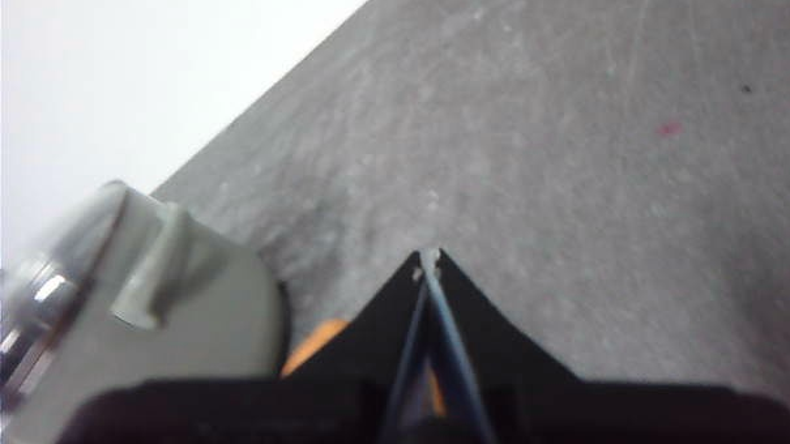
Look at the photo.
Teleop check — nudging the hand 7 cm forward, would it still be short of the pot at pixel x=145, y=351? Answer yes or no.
Yes
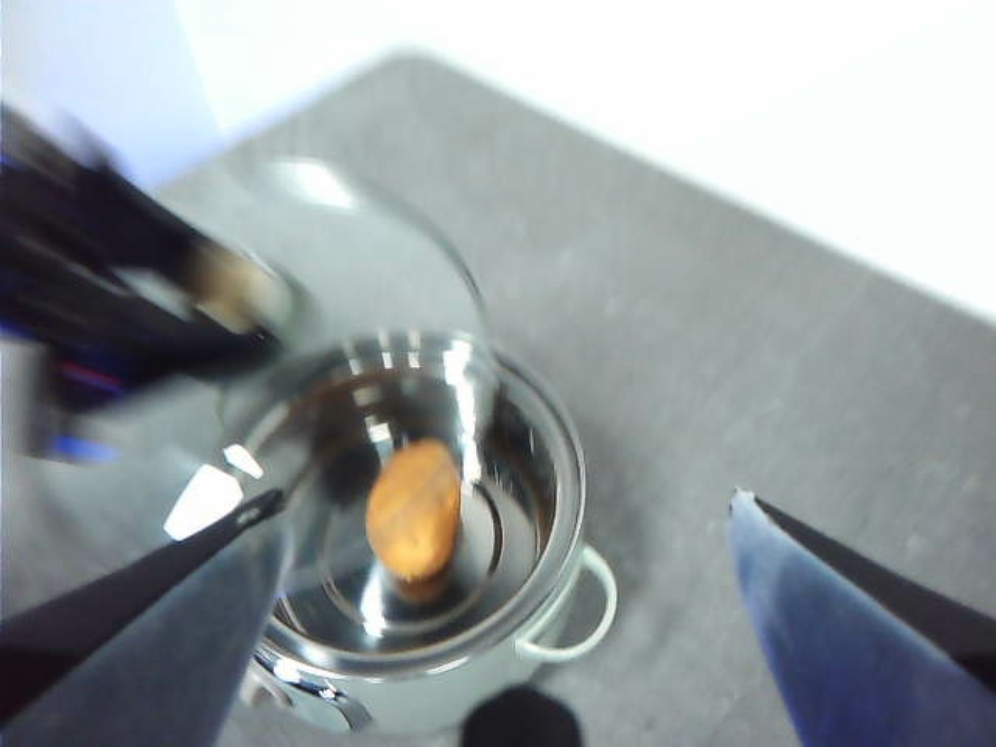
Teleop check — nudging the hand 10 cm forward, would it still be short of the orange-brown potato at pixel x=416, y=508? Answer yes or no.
Yes
